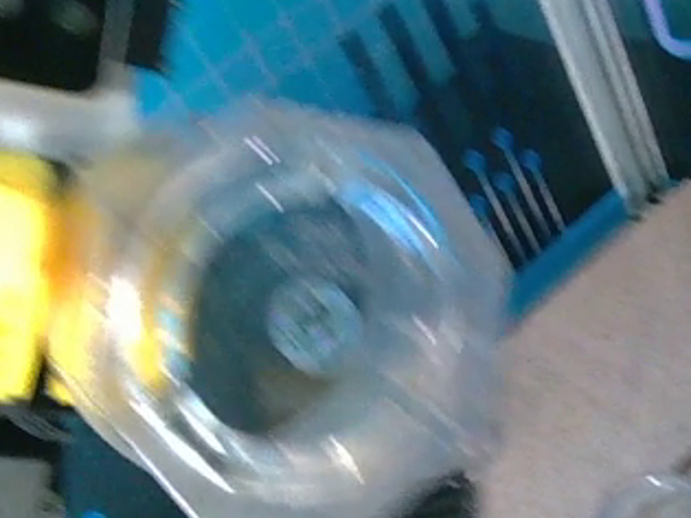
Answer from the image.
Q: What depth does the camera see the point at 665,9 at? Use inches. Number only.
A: 29.4
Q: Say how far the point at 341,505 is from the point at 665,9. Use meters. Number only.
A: 0.725
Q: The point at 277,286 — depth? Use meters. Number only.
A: 0.133
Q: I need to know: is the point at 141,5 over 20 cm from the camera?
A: yes
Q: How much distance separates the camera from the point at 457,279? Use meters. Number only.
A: 0.133
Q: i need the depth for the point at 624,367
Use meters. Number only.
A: 0.700
